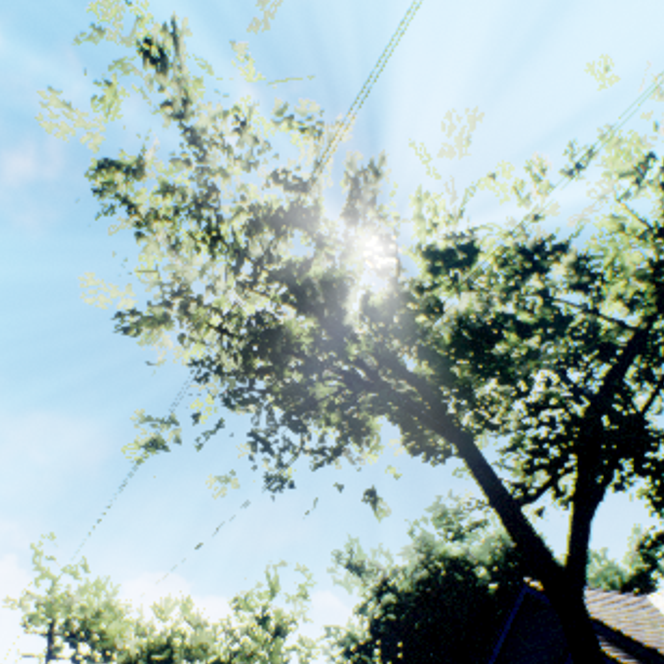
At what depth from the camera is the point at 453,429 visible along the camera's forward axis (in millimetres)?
13917

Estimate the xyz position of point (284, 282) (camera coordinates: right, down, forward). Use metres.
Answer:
(-0.83, -0.71, 11.20)

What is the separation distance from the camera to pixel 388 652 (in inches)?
1918

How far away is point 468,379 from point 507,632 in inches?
402

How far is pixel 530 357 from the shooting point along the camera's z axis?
1704 centimetres

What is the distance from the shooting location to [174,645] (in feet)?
120

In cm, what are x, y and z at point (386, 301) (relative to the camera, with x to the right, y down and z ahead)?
(76, -38, 1102)

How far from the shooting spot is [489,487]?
41.2 ft

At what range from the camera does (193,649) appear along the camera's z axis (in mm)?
34686

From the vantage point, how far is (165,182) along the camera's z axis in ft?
45.6

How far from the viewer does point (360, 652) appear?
167 ft

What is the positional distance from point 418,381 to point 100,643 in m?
27.8

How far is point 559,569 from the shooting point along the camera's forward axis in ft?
36.1

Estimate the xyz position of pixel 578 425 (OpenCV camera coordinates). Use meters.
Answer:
(3.57, 1.47, 10.62)
